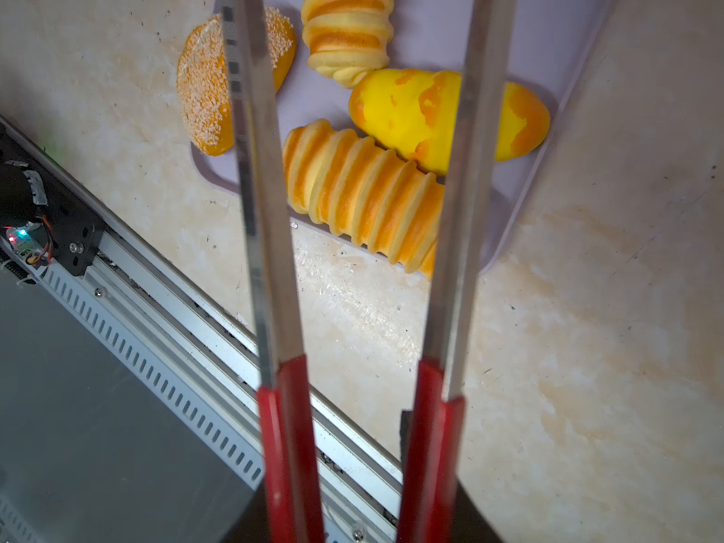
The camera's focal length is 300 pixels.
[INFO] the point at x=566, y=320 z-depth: 21.9 centimetres
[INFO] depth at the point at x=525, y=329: 22.7 centimetres
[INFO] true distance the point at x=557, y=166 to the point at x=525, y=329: 10.9 centimetres
